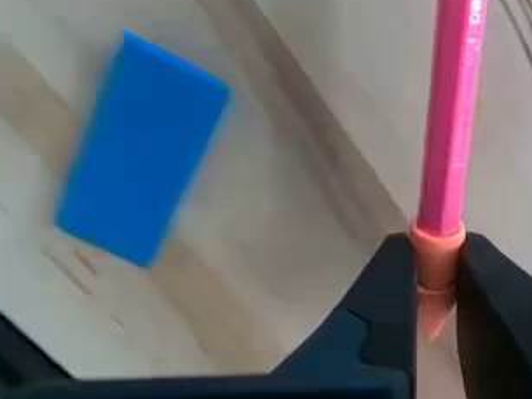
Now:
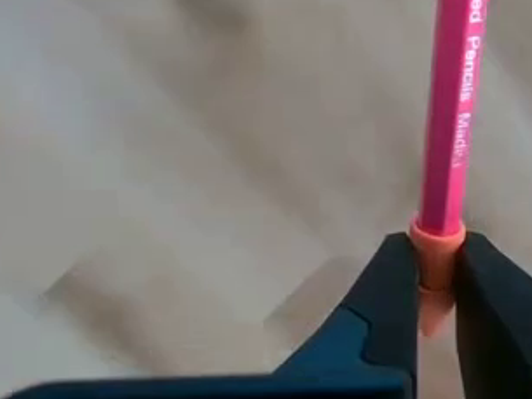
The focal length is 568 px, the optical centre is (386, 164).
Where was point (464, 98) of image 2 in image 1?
moved
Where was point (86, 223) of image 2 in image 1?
out of view
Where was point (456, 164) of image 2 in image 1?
moved
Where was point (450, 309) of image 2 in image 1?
on the gripper
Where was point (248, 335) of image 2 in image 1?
out of view
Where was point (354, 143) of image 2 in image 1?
out of view
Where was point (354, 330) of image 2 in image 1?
on the gripper
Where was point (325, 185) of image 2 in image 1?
out of view
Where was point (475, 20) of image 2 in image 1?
moved
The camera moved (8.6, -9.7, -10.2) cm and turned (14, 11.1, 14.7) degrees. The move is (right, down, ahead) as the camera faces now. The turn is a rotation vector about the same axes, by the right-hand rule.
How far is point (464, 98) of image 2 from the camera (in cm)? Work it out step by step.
Same point in image 1: it moved, so can't triangulate
Depth by eye ~ 9.0 cm
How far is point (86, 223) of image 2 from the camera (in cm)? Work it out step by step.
Same point in image 1: out of view, so can't triangulate
Depth by eye ~ 19.6 cm
